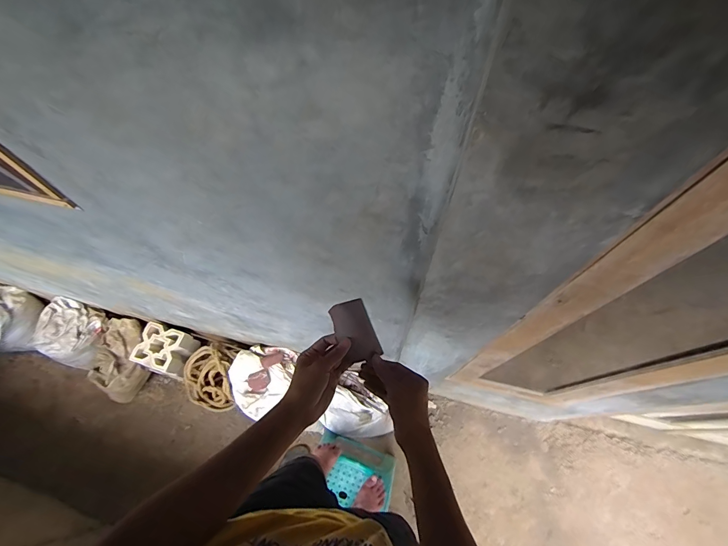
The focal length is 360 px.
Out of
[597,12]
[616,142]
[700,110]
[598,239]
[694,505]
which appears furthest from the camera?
[694,505]

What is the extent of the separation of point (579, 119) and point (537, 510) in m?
1.911

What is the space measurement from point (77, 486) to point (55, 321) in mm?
742

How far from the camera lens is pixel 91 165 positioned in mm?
521

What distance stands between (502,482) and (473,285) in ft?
5.091

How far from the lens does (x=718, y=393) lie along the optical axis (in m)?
0.811

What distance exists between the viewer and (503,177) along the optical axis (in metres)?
0.318

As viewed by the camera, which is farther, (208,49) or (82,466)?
(82,466)

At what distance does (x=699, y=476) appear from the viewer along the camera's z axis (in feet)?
5.297

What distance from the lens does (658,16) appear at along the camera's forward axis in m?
0.186

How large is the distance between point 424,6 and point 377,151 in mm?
143

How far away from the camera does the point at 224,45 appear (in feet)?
0.970

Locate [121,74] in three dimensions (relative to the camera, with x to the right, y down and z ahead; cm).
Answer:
(-23.8, -19.4, 34.9)

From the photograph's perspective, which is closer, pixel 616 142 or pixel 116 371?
pixel 616 142

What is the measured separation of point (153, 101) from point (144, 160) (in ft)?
0.424

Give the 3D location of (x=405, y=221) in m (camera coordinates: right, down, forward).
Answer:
(0.054, -0.068, 0.467)

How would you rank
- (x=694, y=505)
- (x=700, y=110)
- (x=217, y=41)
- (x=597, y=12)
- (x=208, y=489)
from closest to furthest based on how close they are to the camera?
(x=597, y=12) < (x=700, y=110) < (x=217, y=41) < (x=208, y=489) < (x=694, y=505)

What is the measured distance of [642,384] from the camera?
858 millimetres

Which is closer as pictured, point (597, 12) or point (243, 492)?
point (597, 12)

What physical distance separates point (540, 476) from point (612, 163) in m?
1.855

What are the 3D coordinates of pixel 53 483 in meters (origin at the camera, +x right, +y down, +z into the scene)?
(-1.394, 0.942, 1.598)

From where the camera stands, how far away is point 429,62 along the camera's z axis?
10.52 inches

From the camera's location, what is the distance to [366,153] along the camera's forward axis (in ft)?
1.220
